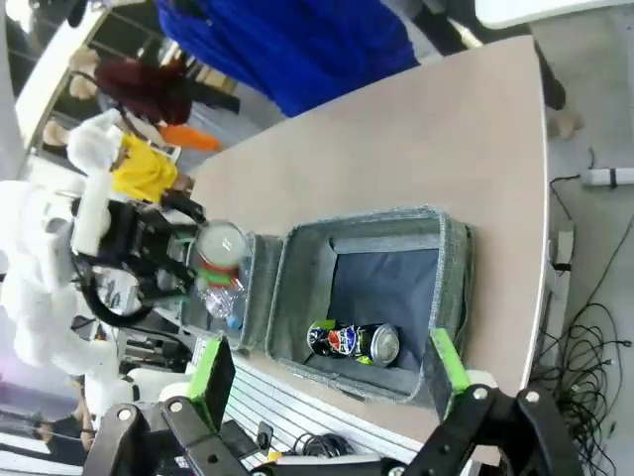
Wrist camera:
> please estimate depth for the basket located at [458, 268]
376 mm
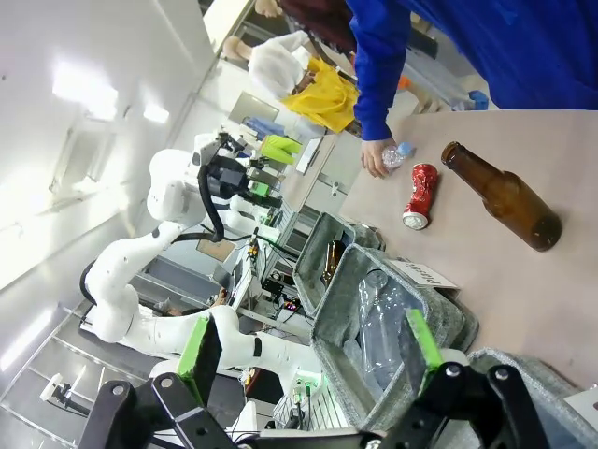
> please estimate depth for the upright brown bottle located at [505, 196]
306 mm
